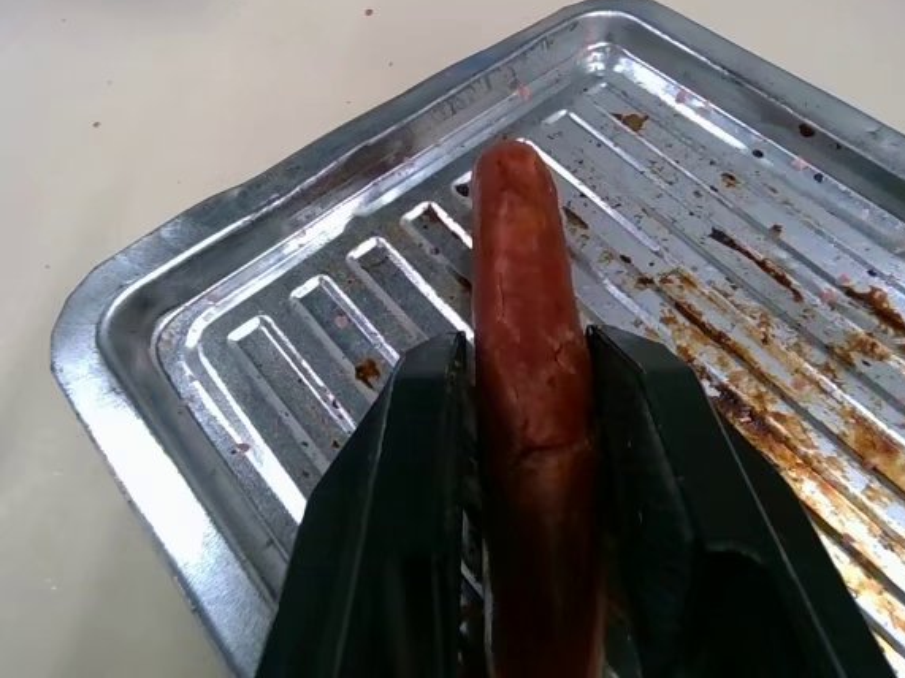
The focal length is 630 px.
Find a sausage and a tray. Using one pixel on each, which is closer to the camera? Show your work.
Sausage: pixel (531, 376), depth: about 8.6 cm
Tray: pixel (236, 331), depth: about 11.5 cm
Comparison: 8.6 < 11.5
Closer: sausage
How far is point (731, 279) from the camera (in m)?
0.123
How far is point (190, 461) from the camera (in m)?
0.096
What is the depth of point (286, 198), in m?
0.121
